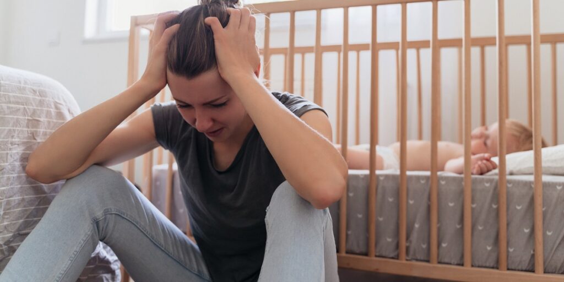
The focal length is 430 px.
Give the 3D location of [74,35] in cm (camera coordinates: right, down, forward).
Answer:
(-124, -63, 258)

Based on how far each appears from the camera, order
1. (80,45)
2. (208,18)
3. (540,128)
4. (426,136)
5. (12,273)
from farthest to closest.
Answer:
1. (80,45)
2. (426,136)
3. (540,128)
4. (208,18)
5. (12,273)

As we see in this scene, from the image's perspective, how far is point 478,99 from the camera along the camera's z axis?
76.8 inches

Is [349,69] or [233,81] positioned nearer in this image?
[233,81]

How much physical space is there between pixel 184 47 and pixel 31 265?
0.39 m

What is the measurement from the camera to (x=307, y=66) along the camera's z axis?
7.06 ft

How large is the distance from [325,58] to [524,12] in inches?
35.4

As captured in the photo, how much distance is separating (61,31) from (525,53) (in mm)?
2512

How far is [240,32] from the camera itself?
2.38 ft

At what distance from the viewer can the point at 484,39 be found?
174cm

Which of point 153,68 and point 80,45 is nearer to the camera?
point 153,68

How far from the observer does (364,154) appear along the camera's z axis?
132cm

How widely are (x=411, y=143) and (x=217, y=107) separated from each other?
0.95 meters

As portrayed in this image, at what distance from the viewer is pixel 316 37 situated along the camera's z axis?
3.53ft

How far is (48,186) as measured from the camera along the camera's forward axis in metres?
0.83

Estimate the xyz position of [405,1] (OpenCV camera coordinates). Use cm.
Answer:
(29, -33, 102)

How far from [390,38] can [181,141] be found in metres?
1.41

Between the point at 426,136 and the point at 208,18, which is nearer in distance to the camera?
the point at 208,18

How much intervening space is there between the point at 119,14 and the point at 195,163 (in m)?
2.13

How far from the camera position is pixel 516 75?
1.91 meters

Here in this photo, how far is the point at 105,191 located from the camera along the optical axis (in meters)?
0.72

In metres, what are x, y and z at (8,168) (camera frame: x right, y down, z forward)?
(-0.47, 0.05, 0.75)

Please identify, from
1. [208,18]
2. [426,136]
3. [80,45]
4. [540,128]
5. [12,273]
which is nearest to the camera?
[12,273]
